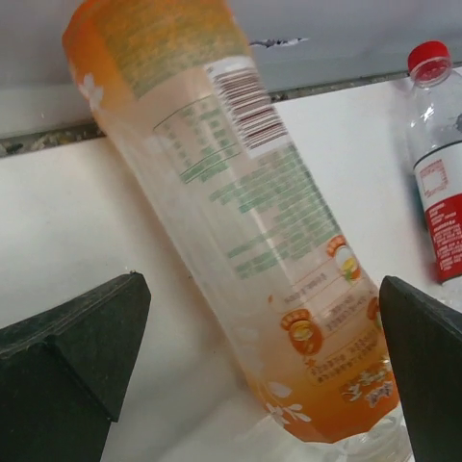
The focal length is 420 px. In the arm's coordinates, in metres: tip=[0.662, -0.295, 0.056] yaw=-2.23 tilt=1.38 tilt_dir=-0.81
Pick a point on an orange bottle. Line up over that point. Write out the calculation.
Orange bottle: pixel (246, 213)
Going straight down, the gripper lands at: (261, 282)
Gap right in the picture ≈ -0.019 m
Gap up in the picture ≈ 0.015 m
Picture right, in the arm's axes = (cos(yaw), sin(yaw)) = (cos(-2.23), sin(-2.23)) = (-0.612, -0.790)
Picture up, in the arm's axes = (-sin(yaw), cos(yaw)) = (0.790, -0.612)
Move = gap right × picture right + gap up × picture up = -0.019 × (-0.612, -0.790) + 0.015 × (0.790, -0.612) = (0.023, 0.006) m
Target = tip + move = (0.662, -0.295) + (0.023, 0.006) = (0.685, -0.289) m
Distance to move = √(0.023² + 0.006²) = 0.024 m
Lined up to begin with (within 0.02 m)? 0.024 ≥ 0.02, so no
